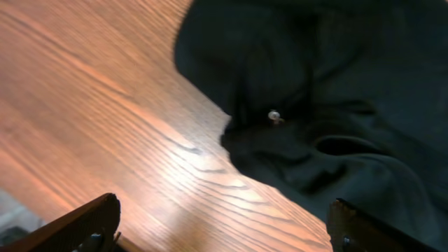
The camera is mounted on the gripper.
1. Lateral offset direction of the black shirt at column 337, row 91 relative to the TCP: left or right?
right
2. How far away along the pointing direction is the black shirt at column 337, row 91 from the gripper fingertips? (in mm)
around 127 millimeters
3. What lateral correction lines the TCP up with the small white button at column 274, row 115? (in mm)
49 millimeters to the right
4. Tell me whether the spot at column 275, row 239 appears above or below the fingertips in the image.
below
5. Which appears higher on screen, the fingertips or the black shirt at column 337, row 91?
the black shirt at column 337, row 91
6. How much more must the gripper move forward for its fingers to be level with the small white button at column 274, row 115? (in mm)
around 133 millimeters
